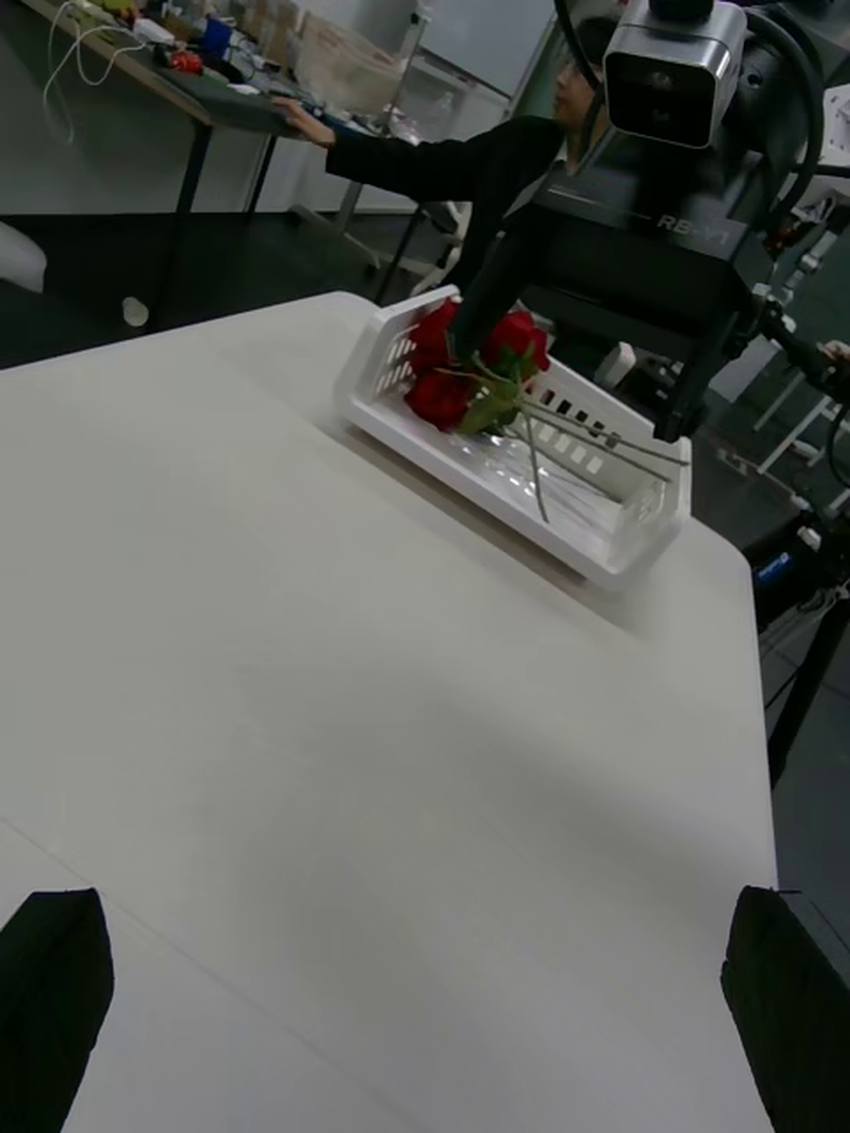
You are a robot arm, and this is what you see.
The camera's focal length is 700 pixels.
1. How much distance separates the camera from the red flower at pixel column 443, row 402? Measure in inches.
30.6
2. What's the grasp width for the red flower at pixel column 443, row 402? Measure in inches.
2.7
